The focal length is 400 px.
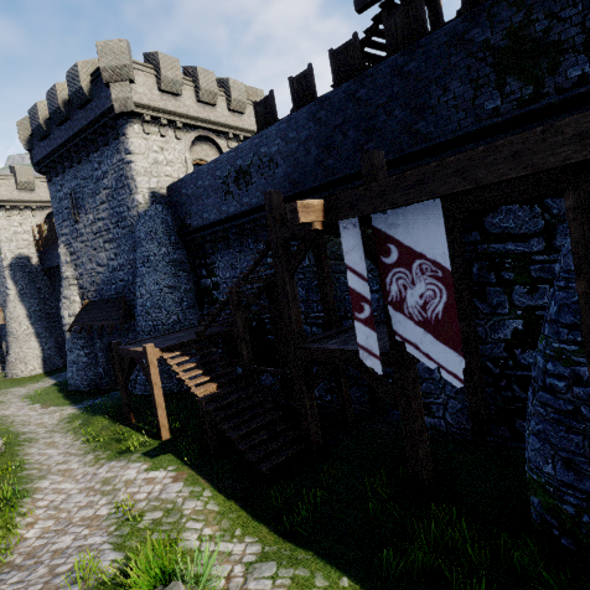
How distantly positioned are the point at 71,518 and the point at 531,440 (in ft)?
32.1

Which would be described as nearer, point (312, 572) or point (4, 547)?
point (312, 572)

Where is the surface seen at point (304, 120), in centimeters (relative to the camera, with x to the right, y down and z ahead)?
(26, -568, 1272)

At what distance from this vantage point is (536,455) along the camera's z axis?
670 centimetres

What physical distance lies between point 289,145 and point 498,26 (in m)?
6.55

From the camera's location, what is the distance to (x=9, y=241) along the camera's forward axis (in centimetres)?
3040

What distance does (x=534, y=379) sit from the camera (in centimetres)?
686

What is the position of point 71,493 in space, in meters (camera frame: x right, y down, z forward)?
(-6.05, 5.33, 10.40)

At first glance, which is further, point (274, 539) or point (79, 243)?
point (79, 243)

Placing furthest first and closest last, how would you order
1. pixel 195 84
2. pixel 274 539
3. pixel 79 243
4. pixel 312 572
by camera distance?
pixel 79 243 → pixel 195 84 → pixel 274 539 → pixel 312 572

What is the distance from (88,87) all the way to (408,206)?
19480 millimetres

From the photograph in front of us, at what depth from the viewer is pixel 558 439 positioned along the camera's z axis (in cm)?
628

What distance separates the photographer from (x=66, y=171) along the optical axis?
872 inches

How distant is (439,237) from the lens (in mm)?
5735

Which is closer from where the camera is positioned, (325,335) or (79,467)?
(325,335)

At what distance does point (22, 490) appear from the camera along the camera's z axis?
10.6 meters

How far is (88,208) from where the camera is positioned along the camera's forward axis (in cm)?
2135

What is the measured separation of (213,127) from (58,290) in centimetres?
2059

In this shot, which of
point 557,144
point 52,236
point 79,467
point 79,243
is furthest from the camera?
point 52,236

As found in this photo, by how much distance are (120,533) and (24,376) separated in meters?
28.9

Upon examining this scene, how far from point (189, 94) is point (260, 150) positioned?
967 centimetres

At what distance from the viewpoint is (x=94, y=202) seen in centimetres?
2088

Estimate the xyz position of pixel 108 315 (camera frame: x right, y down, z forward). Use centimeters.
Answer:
(-1005, 105, 2051)
